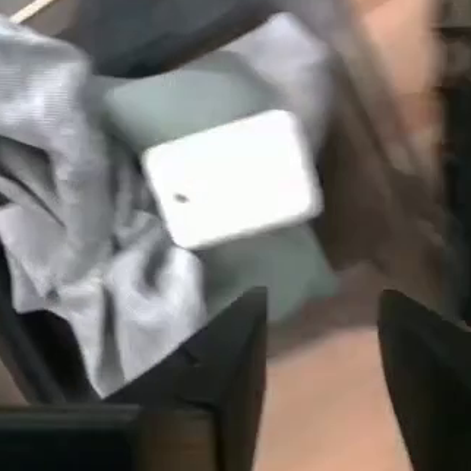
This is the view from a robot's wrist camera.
Does the hand's line of travel pass the grey cloth at x=60, y=189 at a distance of 4 centimeters or less? -> no
How much up or down, in end-effector terms, separates the jaws' aim from the white tag at x=234, y=174? Tell me briefly. -> Target offset 2.2 centimeters up.
What depth would a depth sensor at the camera report for the grey cloth at x=60, y=189? Answer in a sentence. -> I'd say 15.4 centimeters.
Still short of the white tag at x=234, y=174 after the jaws advance 4.2 centimeters straight ahead? -> yes
how much left or right till im lined up with the white tag at x=234, y=174
Tell me briefly. -> Probably 2.5 centimeters to the left.
